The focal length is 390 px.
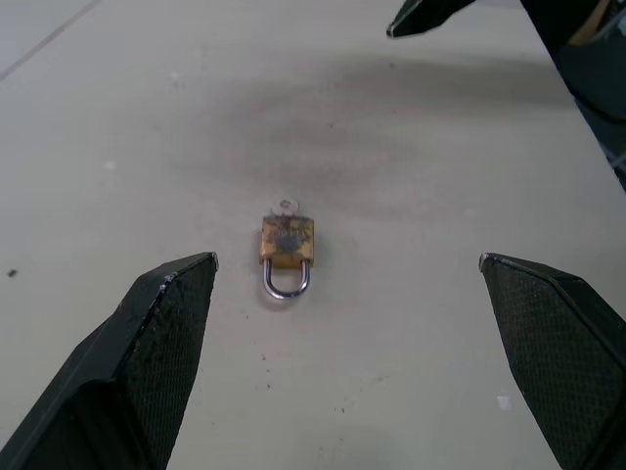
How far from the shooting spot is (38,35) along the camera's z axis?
0.907 ft

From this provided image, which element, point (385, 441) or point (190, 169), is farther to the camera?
point (190, 169)

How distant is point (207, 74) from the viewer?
0.258 metres

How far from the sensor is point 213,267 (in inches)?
4.04

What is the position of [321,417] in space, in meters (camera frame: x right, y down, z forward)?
(0.003, 0.060, 0.128)

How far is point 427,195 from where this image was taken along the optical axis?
0.202m

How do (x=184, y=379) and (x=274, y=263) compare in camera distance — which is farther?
(x=274, y=263)

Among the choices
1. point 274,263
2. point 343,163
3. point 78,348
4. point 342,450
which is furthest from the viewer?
point 343,163

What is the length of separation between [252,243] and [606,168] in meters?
0.217

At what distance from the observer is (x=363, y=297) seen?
0.528 ft

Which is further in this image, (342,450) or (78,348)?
(342,450)

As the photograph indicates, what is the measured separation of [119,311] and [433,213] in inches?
6.29

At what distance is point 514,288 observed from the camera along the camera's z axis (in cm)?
8.8

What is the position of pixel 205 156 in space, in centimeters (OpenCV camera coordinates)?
(-5.7, -4.3, 20.7)

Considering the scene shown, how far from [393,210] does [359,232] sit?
0.079 ft

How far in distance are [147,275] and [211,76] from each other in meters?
0.215

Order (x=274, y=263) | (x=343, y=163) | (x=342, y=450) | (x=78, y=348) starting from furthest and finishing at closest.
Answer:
(x=343, y=163)
(x=274, y=263)
(x=342, y=450)
(x=78, y=348)

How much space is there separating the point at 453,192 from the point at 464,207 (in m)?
0.011

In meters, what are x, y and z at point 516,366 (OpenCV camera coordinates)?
(0.046, 0.029, 0.086)

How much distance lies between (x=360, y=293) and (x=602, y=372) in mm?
104

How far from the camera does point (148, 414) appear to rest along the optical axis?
0.063 metres

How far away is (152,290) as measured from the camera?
7.2cm

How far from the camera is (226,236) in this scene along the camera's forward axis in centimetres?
17.5
